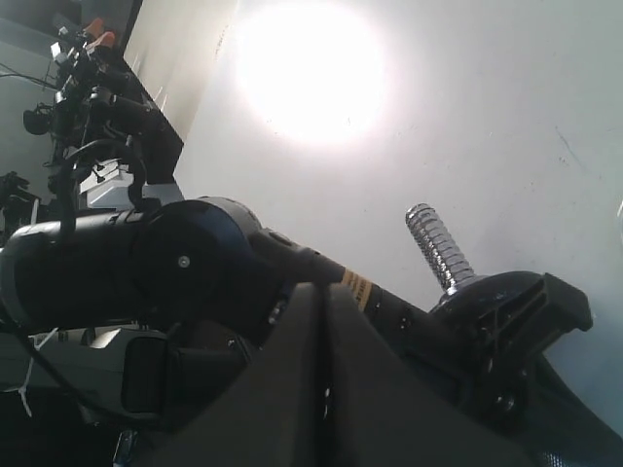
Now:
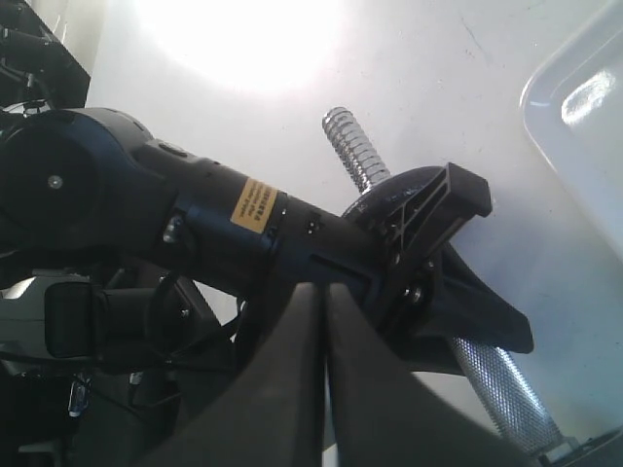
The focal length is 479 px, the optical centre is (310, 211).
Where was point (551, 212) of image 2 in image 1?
out of view
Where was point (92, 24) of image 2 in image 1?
[191, 97]
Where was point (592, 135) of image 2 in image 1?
out of view
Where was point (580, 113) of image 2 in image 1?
out of view
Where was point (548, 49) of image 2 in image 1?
out of view
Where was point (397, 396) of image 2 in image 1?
on the gripper
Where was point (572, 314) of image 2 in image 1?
out of view
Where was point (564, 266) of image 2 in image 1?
out of view
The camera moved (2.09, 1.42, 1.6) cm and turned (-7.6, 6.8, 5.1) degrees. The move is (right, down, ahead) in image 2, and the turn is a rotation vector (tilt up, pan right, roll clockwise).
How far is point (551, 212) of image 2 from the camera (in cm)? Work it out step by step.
In image 1: out of view, so can't triangulate
Depth by eye ≈ 28.4 cm
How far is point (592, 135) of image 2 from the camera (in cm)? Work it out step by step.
In image 1: out of view, so can't triangulate
Depth by eye ≈ 27.3 cm
